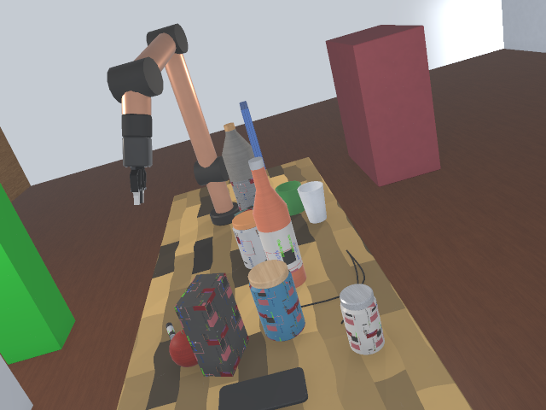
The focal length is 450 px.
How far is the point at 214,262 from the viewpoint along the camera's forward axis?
3.944 ft

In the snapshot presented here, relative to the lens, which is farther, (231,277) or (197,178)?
(197,178)

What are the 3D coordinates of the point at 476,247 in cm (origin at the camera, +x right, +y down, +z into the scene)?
(90.7, 18.9, 199.7)

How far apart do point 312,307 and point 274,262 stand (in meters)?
0.148

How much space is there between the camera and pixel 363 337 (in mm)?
743

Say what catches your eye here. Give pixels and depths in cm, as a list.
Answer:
- box [212, 325]: 75.4 cm
- jar [276, 300]: 80.6 cm
- phone [265, 392]: 73.8 cm
- mug [291, 196]: 131.6 cm

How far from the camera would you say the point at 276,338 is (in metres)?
0.844

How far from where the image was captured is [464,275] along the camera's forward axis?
1.845 metres

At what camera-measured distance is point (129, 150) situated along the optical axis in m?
0.915

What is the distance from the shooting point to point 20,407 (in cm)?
172.6

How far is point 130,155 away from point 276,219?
33.0 cm

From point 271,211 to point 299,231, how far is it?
0.325m

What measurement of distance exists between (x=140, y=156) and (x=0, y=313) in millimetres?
1571

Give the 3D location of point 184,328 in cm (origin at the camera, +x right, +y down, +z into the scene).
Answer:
(-15.4, 21.4, 77.5)

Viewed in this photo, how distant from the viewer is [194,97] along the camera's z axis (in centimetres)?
127.2

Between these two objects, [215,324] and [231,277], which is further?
[231,277]

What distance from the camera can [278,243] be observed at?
3.115 feet

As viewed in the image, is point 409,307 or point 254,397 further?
point 409,307
